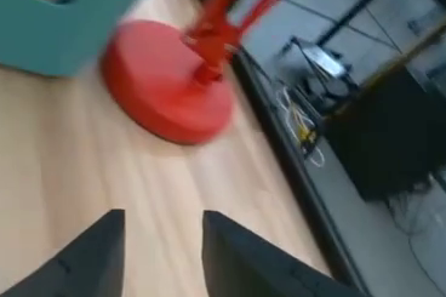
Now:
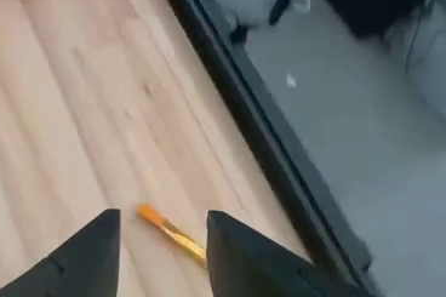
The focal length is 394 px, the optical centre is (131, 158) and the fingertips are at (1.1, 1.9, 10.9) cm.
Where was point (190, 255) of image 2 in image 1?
out of view
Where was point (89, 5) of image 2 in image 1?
[231, 170]
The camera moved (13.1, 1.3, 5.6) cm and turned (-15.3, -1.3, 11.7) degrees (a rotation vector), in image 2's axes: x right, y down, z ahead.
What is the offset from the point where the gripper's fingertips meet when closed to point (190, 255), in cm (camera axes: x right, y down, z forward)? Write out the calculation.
Match in image 1: out of view, so can't triangulate
Estimated depth ~ 25.4 cm
Right of the camera = (x - centre x) * depth / focal length = (190 - 131) * 25.4 / 394 = 3.8 cm
Down from the camera = (y - centre y) * depth / focal length = (255 - 158) * 25.4 / 394 = 6.3 cm
Offset = (right, down, depth) - fingertips = (3.8, 6.3, 25.4) - (1.1, 1.9, 10.9) = (2.7, 4.4, 14.5) cm
Between the fingers? no
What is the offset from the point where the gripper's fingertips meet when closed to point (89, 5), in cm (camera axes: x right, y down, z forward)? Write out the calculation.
Match in image 1: (231, 170)
Lens distortion: small
Corrected for the turn = (231, 170) rotated by (15.3, 1.3, -11.7) degrees = (234, 41)
Disparity in x = 234 - 89 = 145 px
Pixels from centre = 234 - 131 = 103 px
Depth = (focal length * move right - pixels from centre * move ahead) / disparity = (394 * 13.1 - 103 * 5.6) / 145 = (5161.4 - 576.8) / 145 = 4584.6 / 145 = 31.6 cm
Right of the camera ~ -3.5 cm
Down from the camera ~ -12.4 cm
Offset = (right, down, depth) - fingertips = (-3.5, -12.4, 31.6) - (1.1, 1.9, 10.9) = (-4.6, -14.3, 20.7) cm
Between the fingers? no
